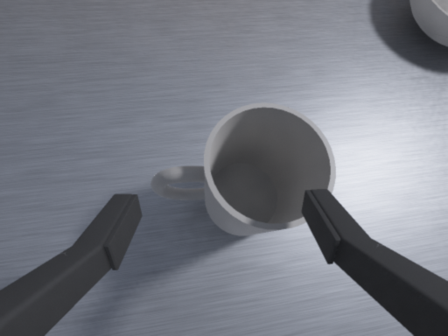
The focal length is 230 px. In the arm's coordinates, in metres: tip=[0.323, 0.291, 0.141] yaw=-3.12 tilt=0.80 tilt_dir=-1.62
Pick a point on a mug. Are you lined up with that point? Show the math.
Mug: pixel (255, 170)
Going straight down, the gripper lands at: (213, 223)
Error right in the picture ~ 0.043 m
Error up in the picture ~ 0.050 m
Picture right, in the arm's axes = (cos(yaw), sin(yaw)) = (cos(-3.12), sin(-3.12)) = (-1.000, -0.022)
Picture up, in the arm's axes = (-sin(yaw), cos(yaw)) = (0.022, -1.000)
Move = error right * picture right + error up * picture up = 0.043 * (-1.000, -0.022) + 0.050 * (0.022, -1.000) = (-0.042, -0.051) m
Goal = tip + move = (0.323, 0.291) + (-0.042, -0.051) = (0.281, 0.240) m
Distance to move = sqrt((-0.042)**2 + (-0.051)**2) = 0.066 m
Lined up (within 0.02 m)? 0.066 >= 0.02, so no
